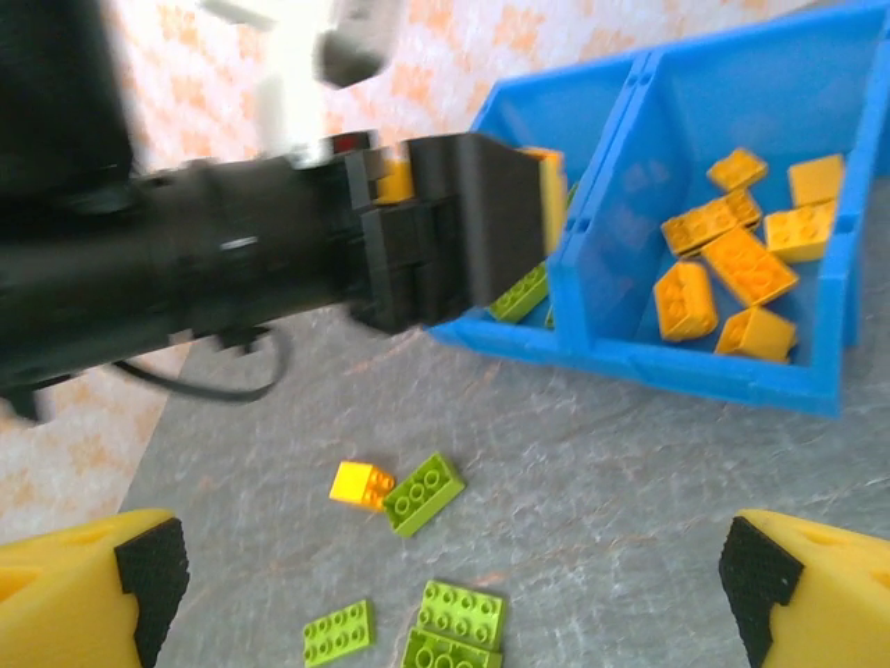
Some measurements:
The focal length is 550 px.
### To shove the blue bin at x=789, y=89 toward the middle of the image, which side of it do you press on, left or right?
Right

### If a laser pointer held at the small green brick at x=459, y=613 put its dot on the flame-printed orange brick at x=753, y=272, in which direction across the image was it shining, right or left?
Right

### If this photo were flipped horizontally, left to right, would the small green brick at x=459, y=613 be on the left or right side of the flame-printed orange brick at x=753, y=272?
Right

